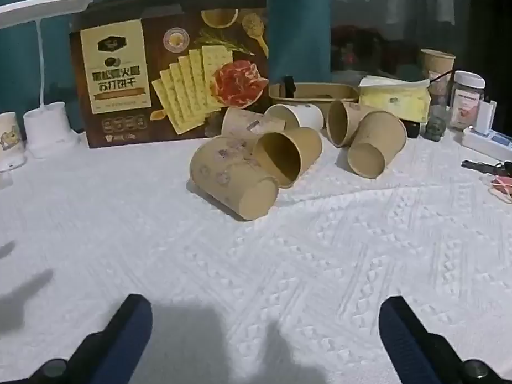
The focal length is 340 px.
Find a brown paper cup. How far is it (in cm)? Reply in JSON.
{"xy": [225, 172], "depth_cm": 34.8}
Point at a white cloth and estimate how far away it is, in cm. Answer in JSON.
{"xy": [265, 377], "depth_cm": 21.3}
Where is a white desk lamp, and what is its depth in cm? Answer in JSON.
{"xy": [47, 130], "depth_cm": 53.8}
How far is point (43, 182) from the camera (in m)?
0.45
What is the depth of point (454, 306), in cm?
24.9
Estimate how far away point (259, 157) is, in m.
0.43
